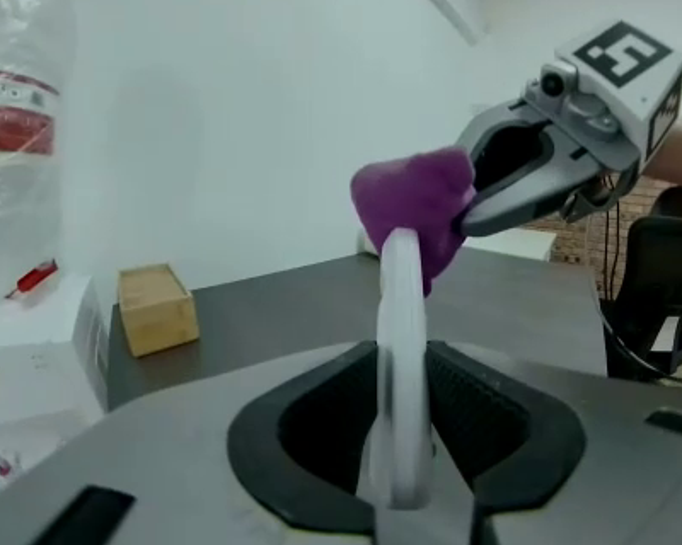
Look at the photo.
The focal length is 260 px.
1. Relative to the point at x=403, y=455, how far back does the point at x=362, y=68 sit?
26.0in.
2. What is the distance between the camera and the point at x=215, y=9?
16.6in.
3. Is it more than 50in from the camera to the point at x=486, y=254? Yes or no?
No.
